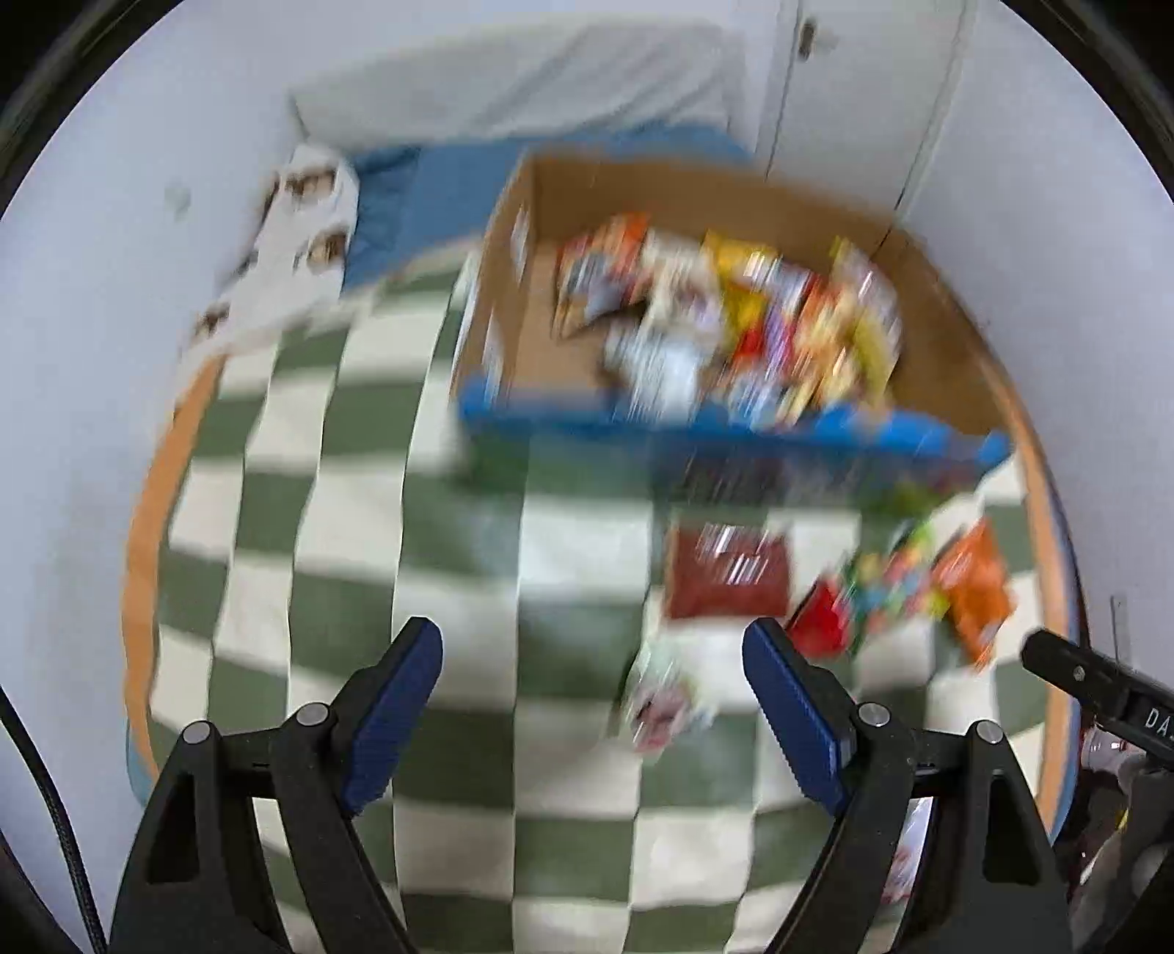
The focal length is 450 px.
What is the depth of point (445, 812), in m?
0.236
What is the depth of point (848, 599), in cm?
27.5
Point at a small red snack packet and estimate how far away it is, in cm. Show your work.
Location: (723, 571)
Edges: (726, 525), (726, 615)
Apparent size = 615 − 525 = 90 px
Actual size ≈ 5.9 cm
Depth = focal length × actual size ÷ apparent size = 450 × 5.9 ÷ 90 = 29.5 cm
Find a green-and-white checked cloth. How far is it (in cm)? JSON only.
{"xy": [336, 505], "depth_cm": 28.8}
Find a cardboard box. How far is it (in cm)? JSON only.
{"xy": [519, 382], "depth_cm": 31.6}
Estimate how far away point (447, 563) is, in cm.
27.8
